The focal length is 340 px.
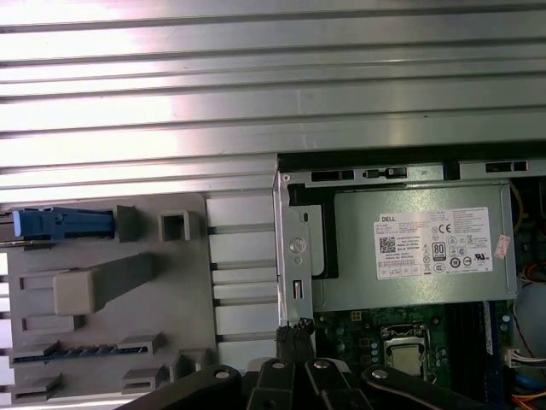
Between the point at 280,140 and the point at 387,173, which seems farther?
the point at 280,140

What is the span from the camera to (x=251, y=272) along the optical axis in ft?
1.214

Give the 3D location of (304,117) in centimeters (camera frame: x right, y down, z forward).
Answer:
(3.6, -10.1, 37.5)

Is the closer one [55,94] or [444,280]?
[444,280]

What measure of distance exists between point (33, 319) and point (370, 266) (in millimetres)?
351

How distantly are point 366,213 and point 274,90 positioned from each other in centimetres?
21.4

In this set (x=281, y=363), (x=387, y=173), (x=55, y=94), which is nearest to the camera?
(x=281, y=363)

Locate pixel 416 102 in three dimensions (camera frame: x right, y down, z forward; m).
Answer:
(0.163, -0.120, 0.380)

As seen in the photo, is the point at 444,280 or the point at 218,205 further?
the point at 218,205

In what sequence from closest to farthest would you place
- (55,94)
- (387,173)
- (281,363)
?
1. (281,363)
2. (387,173)
3. (55,94)

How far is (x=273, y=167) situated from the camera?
0.373 m

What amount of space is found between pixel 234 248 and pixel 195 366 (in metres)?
0.124

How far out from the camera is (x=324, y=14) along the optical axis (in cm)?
37.8

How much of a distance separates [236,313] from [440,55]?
370 millimetres

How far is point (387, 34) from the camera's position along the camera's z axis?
38.0 centimetres

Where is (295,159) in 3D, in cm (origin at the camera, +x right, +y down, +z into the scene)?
(1.4, -3.0, 20.5)

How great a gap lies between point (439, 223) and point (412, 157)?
0.159 feet

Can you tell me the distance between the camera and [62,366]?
0.358 m

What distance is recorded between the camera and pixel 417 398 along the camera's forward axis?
96 millimetres

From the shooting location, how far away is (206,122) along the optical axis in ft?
1.221

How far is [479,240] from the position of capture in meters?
0.221

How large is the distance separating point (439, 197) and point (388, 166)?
43 millimetres

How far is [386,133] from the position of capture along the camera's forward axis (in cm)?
37.8
